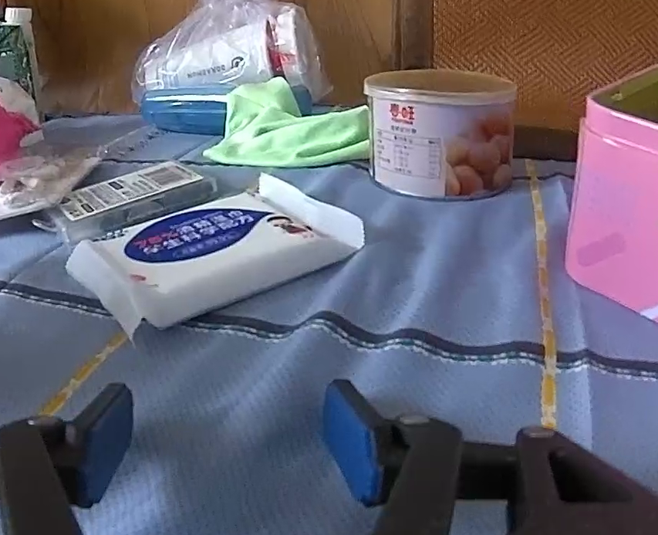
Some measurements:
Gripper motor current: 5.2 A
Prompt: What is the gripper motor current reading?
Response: 5.2 A

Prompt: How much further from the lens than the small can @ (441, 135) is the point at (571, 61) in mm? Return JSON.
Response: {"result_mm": 178}

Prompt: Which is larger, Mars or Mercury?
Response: Mars

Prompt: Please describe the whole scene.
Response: Several household items sit on a blue fabric surface with dark seams and yellow stripes, in front of a brown wooden backing. There is a white packet with a blue oval, a can with a fruit-like picture, a green cloth, a pink container and some clear plastic packaging. Two dark gripper fingers with blue pads show at the bottom.

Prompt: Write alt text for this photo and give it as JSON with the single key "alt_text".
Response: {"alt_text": "A robot gripper facing a white packet, a can, a green cloth and a pink container on a blue fabric surface"}

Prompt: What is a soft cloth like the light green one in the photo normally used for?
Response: It is normally used for wiping or drying things.

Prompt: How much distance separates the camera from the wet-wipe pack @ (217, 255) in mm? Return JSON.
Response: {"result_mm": 213}

